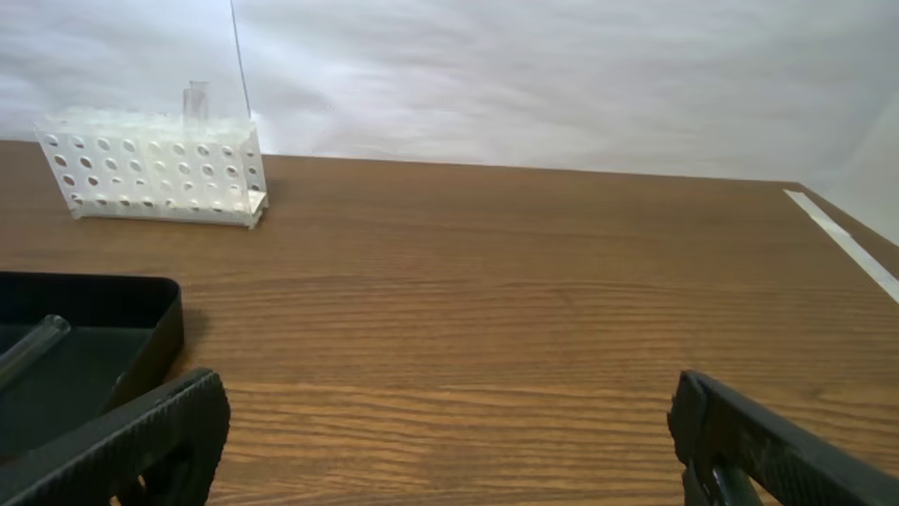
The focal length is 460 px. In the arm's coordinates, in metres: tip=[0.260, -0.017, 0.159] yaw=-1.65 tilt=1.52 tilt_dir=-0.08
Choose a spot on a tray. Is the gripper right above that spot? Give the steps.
Tray: at (97, 286)
Going straight down, the gripper lands: below the image
Gap right in the image ≈ -0.239 m
Gap up in the image ≈ 0.188 m
Image right, in the arm's axes = (cos(yaw), sin(yaw)) = (cos(-1.65), sin(-1.65)) = (-0.079, -0.997)
Image up, in the arm's axes = (-sin(yaw), cos(yaw)) = (0.997, -0.079)
Move = gap right * image right + gap up * image up = -0.239 * (-0.079, -0.997) + 0.188 * (0.997, -0.079) = (0.206, 0.223) m
Goal = tip + move = (0.260, -0.017) + (0.206, 0.223) = (0.466, 0.206) m
Distance to move = sqrt(0.206^2 + 0.223^2) = 0.304 m
Lined up (within 0.02 m)? 0.304 >= 0.02, so no
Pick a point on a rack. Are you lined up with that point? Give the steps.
Rack: at (155, 172)
Going straight down, the gripper lands: below the image
Gap right in the image ≈ -0.272 m
Gap up in the image ≈ 0.331 m
Image right, in the arm's axes = (cos(yaw), sin(yaw)) = (cos(-1.65), sin(-1.65)) = (-0.079, -0.997)
Image up, in the arm's axes = (-sin(yaw), cos(yaw)) = (0.997, -0.079)
Move = gap right * image right + gap up * image up = -0.272 * (-0.079, -0.997) + 0.331 * (0.997, -0.079) = (0.351, 0.245) m
Goal = tip + move = (0.260, -0.017) + (0.351, 0.245) = (0.611, 0.228) m
Distance to move = sqrt(0.351^2 + 0.245^2) = 0.428 m
Lined up (within 0.02 m)? 0.428 >= 0.02, so no
